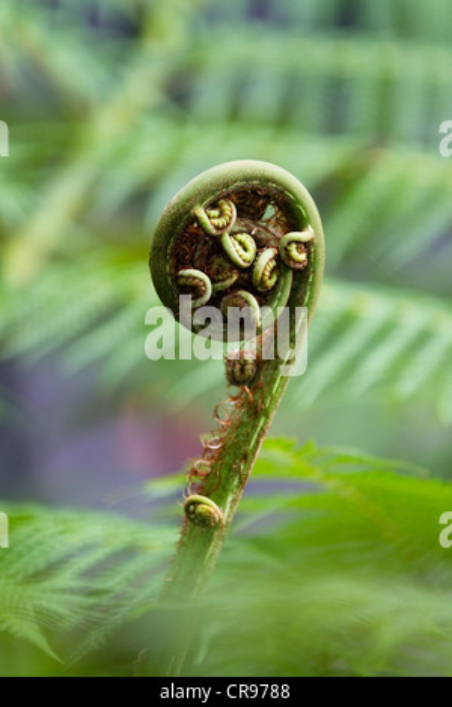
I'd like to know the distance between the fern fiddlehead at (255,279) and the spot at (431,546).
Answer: About 0.123 metres.
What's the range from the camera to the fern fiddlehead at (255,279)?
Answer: About 0.373 metres.
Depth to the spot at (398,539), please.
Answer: About 0.455 metres.
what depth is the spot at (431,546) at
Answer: About 0.453 metres.
